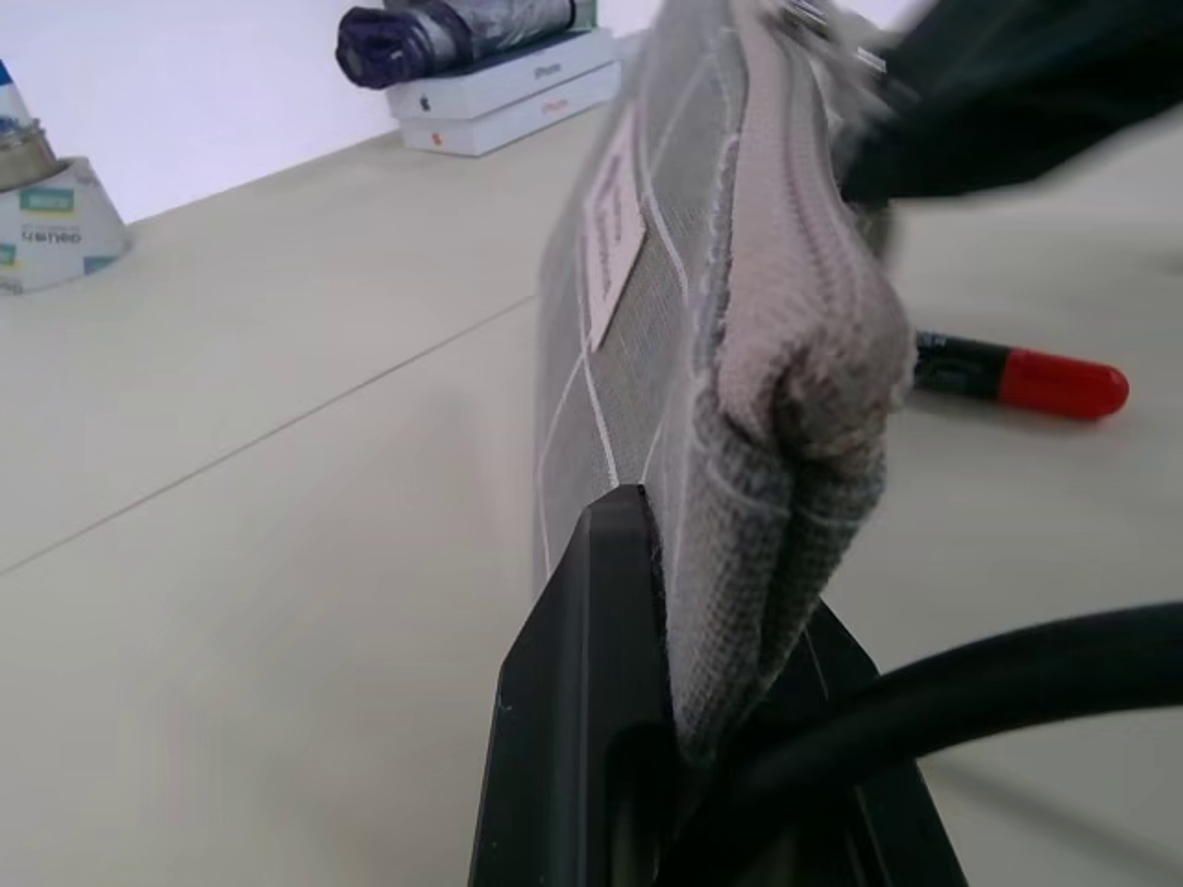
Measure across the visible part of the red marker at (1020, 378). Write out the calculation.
Physical size ≈ 1.8 cm
Edge pixels: (1015, 408), (1026, 350)
Size in the image = sqrt((1026 - 1015)^2 + (408 - 350)^2) = 59 px
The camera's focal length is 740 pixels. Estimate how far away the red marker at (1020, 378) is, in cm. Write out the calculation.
Depth = focal length * physical size / size in the image = 740 * 1.8 / 59 = 22.6 cm
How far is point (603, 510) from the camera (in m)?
0.079
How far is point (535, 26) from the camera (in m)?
0.585
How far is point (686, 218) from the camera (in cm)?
11.1
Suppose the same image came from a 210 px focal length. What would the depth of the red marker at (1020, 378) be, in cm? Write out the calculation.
Depth = focal length * physical size / size in the image = 210 * 1.8 / 59 = 6.4 cm
